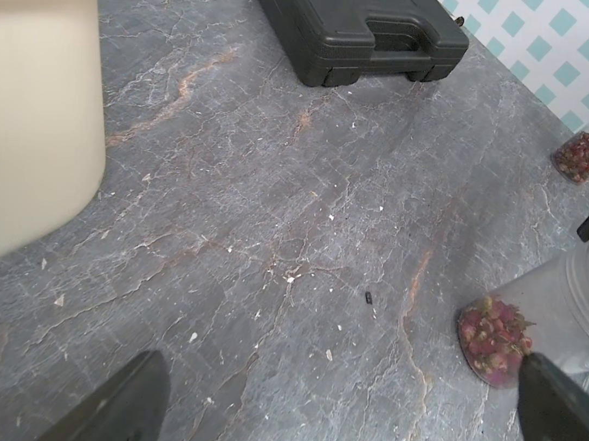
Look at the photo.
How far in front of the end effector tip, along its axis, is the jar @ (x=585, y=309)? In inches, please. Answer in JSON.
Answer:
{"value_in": 3.5}
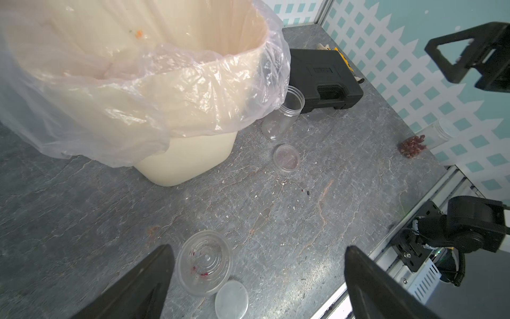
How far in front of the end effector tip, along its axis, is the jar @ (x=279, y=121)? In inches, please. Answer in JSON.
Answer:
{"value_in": 12.4}
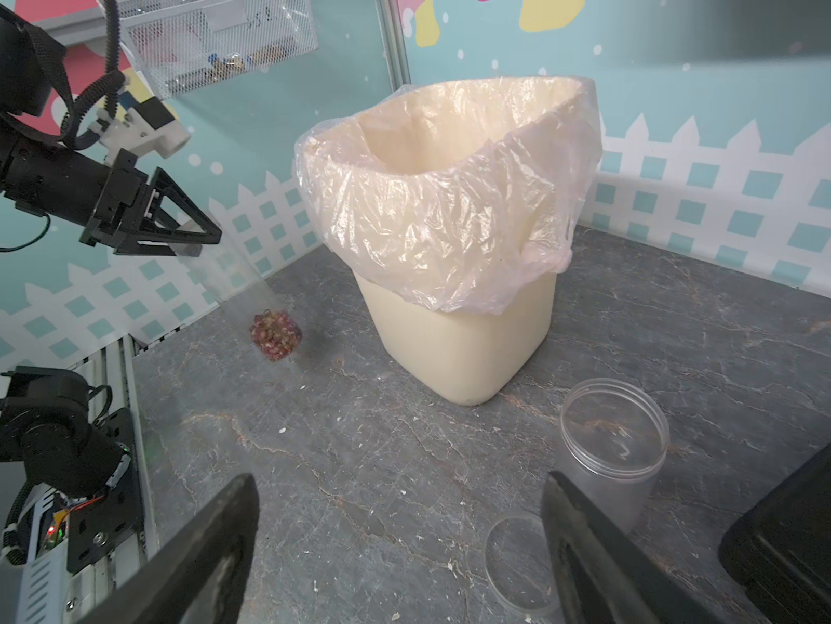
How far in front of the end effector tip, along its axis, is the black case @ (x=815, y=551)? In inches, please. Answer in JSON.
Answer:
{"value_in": 2.5}
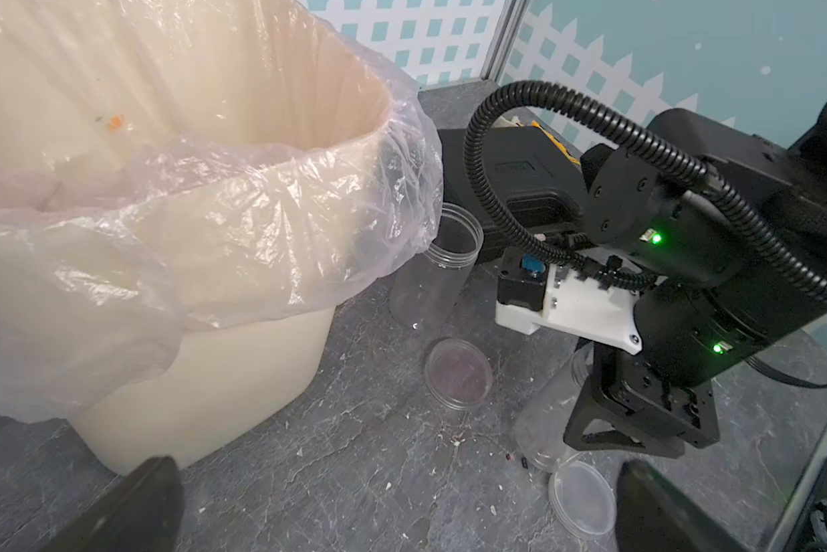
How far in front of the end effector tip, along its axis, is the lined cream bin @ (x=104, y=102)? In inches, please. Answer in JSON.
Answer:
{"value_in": 10.0}
